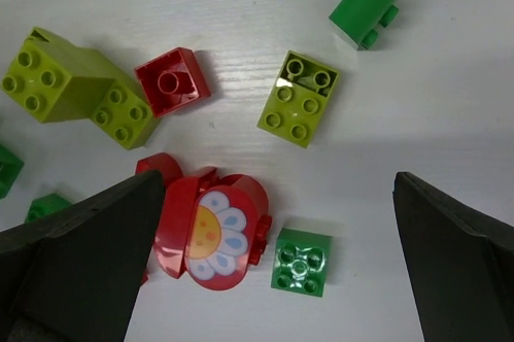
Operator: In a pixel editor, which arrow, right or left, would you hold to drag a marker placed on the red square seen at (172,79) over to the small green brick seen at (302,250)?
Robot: Right
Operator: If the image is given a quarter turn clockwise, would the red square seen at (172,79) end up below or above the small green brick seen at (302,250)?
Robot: Above
